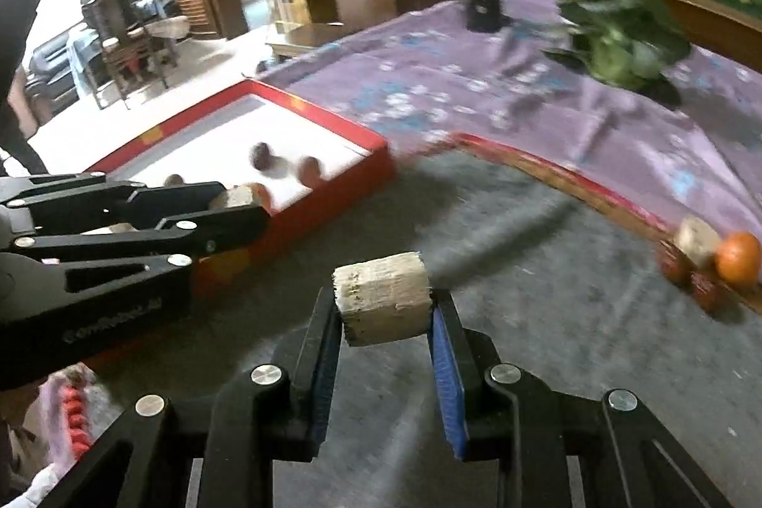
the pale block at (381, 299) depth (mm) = 110
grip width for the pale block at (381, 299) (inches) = 1
